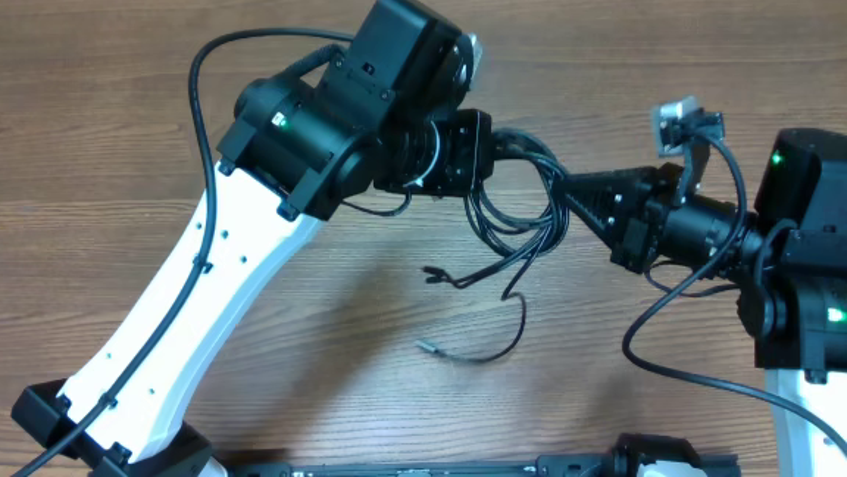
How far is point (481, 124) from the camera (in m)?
0.51
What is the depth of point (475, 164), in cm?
50.5
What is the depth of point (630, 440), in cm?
70.2
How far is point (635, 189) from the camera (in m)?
0.54
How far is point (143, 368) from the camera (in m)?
0.39
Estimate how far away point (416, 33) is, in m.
0.41
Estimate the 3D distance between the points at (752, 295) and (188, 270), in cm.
37.0
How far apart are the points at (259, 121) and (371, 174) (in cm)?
7.9
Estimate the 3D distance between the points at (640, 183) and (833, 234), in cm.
13.5
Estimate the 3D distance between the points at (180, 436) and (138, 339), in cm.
10.6
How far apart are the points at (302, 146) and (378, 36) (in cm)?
9.1
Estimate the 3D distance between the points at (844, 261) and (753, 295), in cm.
7.2
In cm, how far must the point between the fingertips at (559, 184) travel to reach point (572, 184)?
1.8
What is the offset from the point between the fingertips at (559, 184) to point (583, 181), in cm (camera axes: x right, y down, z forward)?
1.4, -0.2, -2.5
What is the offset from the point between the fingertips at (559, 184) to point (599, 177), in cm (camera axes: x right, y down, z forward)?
2.8, -0.5, -2.4
